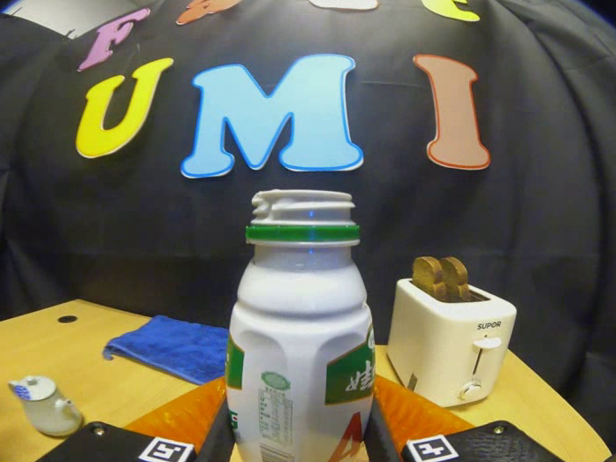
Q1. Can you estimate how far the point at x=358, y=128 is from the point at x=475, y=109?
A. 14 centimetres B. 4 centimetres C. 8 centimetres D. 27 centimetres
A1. D

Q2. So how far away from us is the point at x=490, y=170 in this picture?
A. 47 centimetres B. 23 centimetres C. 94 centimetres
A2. A

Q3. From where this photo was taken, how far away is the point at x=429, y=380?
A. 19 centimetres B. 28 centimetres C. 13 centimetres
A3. B

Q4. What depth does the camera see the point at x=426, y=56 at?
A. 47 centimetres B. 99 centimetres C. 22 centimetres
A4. A

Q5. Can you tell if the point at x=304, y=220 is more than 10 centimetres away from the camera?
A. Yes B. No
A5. B

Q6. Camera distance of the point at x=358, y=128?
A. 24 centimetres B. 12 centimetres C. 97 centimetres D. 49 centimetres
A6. D

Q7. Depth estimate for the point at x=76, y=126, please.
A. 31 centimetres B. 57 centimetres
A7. B

